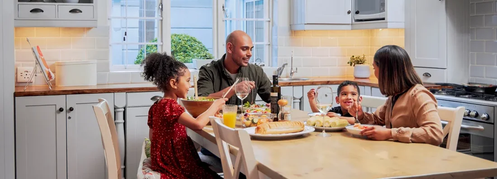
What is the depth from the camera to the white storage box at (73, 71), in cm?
440.6
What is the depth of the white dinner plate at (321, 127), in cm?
244.9
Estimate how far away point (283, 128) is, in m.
2.293
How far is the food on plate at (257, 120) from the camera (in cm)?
254.9
